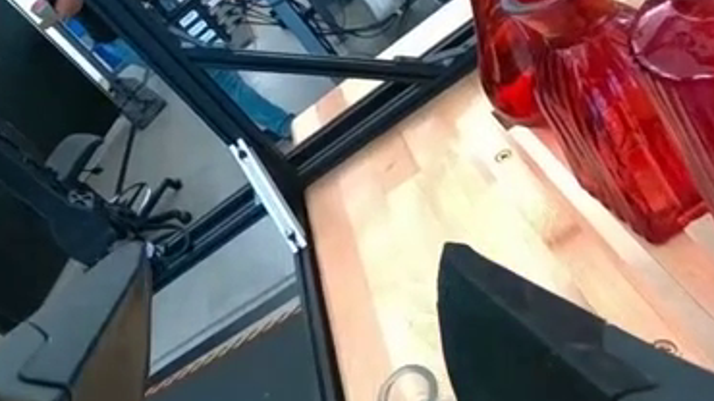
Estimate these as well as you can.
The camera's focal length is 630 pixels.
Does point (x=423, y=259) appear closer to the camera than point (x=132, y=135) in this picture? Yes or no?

Yes

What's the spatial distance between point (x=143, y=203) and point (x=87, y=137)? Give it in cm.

52.8 centimetres

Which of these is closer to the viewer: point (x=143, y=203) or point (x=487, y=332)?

Point (x=487, y=332)

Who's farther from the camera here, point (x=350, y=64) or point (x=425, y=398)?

Point (x=350, y=64)

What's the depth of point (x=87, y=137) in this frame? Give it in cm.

326.4 centimetres

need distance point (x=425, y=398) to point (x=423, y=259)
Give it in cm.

25.3 centimetres

